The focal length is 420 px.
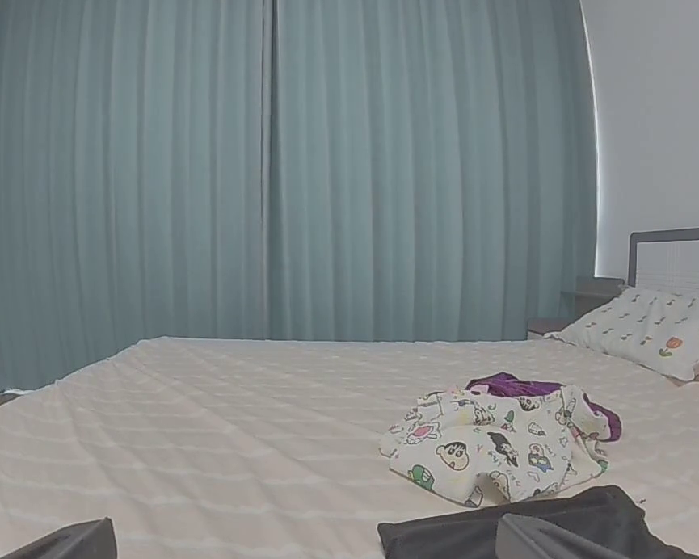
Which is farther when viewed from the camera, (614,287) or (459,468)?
(614,287)

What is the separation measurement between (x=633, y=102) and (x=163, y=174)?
7.064 feet

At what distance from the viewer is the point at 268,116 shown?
1.86 metres

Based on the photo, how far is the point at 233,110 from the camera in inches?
72.70

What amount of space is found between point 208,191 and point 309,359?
3.341ft

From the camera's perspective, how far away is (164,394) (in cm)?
84.1

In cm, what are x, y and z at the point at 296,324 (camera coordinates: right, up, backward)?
(-24.0, -20.4, -190.1)

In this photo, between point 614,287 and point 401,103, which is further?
point 401,103

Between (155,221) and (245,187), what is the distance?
0.46m

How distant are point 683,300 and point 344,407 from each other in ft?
3.96

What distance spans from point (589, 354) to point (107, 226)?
209.9cm

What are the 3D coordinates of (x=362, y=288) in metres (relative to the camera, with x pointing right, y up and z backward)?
(0.059, -0.041, -1.914)

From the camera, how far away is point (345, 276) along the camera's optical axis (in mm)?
1907

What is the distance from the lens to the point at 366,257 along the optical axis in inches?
75.23

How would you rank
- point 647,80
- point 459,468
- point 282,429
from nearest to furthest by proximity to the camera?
point 459,468
point 282,429
point 647,80

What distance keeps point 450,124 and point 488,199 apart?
391 mm

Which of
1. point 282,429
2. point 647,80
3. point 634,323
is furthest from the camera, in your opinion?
point 647,80

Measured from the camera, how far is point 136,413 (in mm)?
717

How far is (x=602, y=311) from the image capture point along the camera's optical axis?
1521 millimetres

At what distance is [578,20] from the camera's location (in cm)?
190.7

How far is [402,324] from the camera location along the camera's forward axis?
193.2 centimetres

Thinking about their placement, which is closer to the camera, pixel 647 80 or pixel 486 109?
pixel 647 80

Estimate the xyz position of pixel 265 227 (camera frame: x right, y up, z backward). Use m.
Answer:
(-0.375, 0.239, -1.859)
